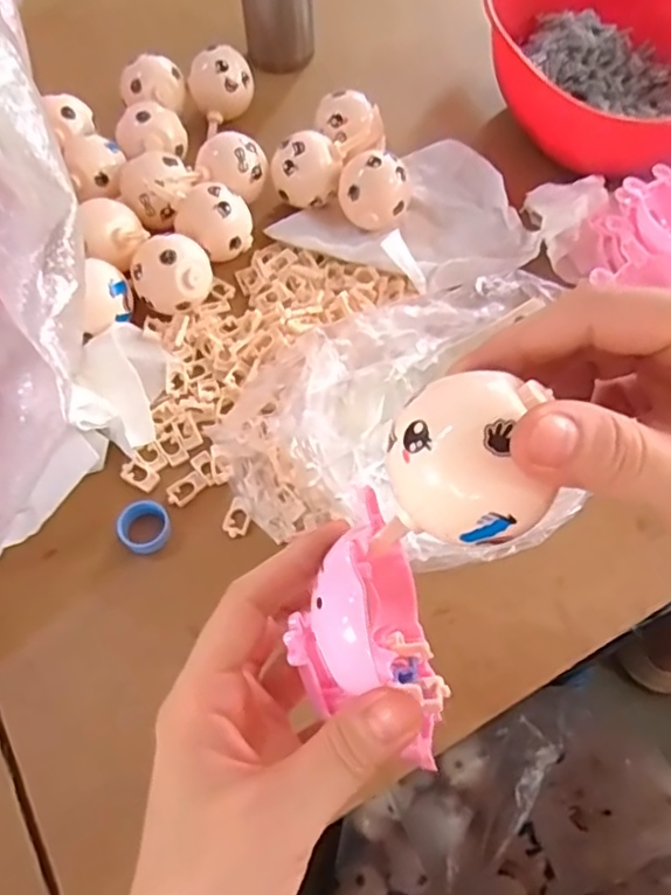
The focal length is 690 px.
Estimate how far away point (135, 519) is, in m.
0.367
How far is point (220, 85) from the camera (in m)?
0.501
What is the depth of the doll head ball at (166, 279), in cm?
43.0
